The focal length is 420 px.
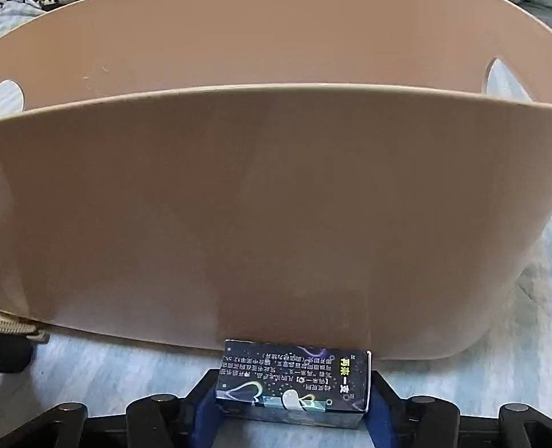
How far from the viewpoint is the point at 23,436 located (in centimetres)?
7.0

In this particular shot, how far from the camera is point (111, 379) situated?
16.1cm

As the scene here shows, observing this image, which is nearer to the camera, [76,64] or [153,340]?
[153,340]

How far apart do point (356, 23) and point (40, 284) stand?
8.86 inches

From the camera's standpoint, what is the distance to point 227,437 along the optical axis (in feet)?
0.46

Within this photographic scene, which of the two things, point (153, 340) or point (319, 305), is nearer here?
point (319, 305)

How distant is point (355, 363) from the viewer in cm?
12.3

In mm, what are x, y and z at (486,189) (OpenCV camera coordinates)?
(48, -9, 89)

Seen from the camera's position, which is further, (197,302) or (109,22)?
(109,22)

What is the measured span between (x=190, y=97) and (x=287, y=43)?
20.2 cm

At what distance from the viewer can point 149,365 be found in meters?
0.17

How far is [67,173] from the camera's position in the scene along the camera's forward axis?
0.10 m

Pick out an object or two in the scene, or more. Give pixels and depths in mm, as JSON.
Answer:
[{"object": "small dark printed box", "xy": [293, 381], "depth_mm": 119}]

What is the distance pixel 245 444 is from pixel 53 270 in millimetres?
94

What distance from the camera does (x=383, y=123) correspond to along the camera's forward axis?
0.267 ft

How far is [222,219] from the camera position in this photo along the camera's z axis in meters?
0.11

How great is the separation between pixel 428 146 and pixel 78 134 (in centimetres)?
7.8

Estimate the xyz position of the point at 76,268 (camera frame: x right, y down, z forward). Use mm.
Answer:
(-69, 14, 135)
